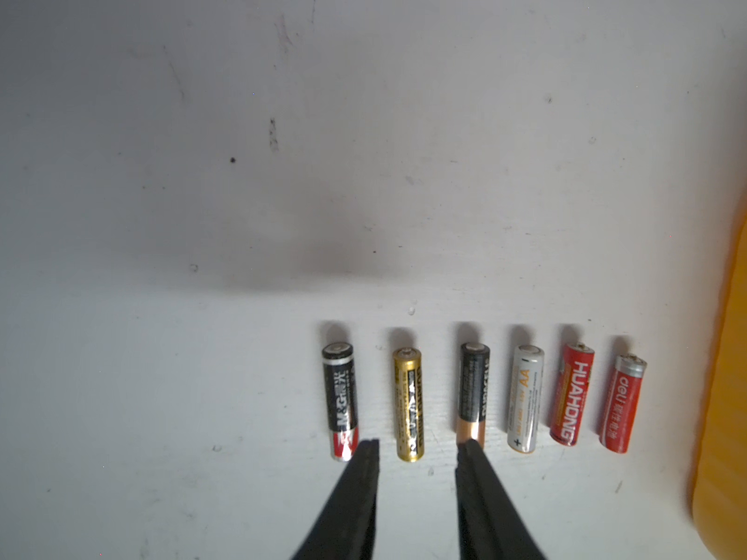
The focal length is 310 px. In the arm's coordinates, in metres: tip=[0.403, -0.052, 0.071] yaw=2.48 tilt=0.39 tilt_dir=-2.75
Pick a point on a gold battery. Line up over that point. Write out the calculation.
Gold battery: pixel (409, 404)
Going straight down, the gripper lands at: (401, 383)
Error right in the picture: about 0.004 m
Error up in the picture: about -0.010 m
Picture right, in the arm's axes = (cos(yaw), sin(yaw)) = (cos(2.48), sin(2.48)) = (-0.789, 0.614)
Picture up, in the arm's axes = (-sin(yaw), cos(yaw)) = (-0.614, -0.789)
Move = error right * picture right + error up * picture up = 0.004 * (-0.789, 0.614) + (-0.010) * (-0.614, -0.789) = (0.003, 0.010) m
Target = tip + move = (0.403, -0.052) + (0.003, 0.010) = (0.406, -0.042) m
Distance to move = sqrt(0.003^2 + 0.010^2) = 0.010 m
Lined up before the move (within 0.02 m)? 0.010 < 0.02, so yes
